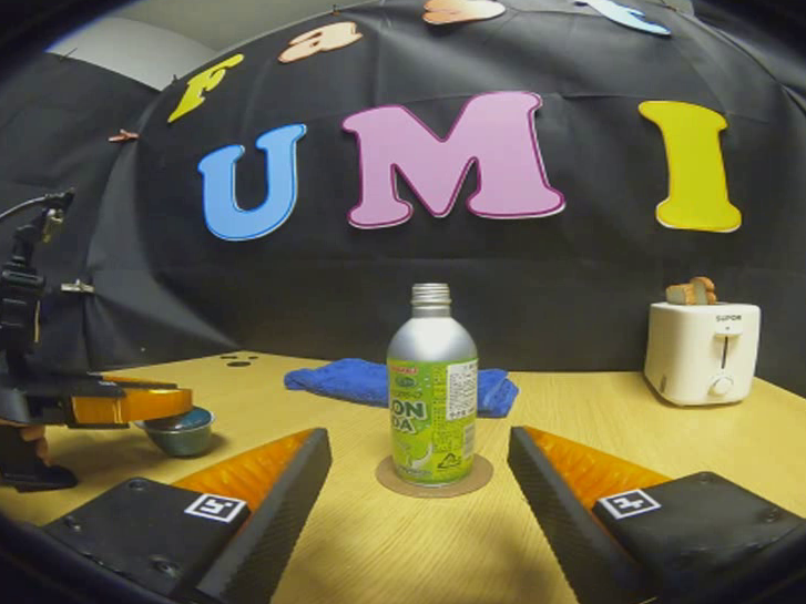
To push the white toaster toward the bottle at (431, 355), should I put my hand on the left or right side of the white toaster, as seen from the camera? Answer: right
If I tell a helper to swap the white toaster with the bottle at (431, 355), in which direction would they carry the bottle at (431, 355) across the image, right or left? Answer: right
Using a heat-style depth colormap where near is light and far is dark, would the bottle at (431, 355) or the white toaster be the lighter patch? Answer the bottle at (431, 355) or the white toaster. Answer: the bottle
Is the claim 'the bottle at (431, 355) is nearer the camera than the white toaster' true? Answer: yes
